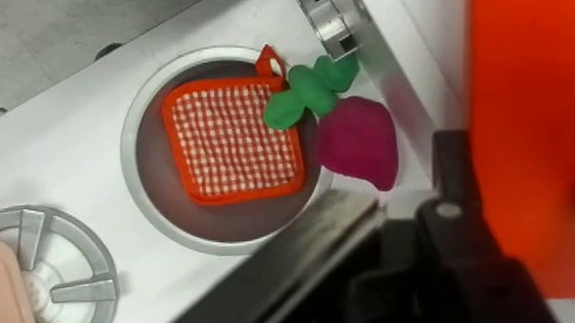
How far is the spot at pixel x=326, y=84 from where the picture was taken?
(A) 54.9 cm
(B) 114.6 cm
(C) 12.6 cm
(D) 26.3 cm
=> A
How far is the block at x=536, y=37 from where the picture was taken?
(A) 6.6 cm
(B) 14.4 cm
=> B
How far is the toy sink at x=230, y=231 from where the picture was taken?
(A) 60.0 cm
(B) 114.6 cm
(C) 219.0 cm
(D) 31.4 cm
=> A
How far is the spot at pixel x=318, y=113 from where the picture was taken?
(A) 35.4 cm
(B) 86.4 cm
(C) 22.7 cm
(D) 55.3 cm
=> D
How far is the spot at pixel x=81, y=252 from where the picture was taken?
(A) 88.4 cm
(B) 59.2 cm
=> B
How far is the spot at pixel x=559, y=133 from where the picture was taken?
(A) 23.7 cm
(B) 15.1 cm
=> B
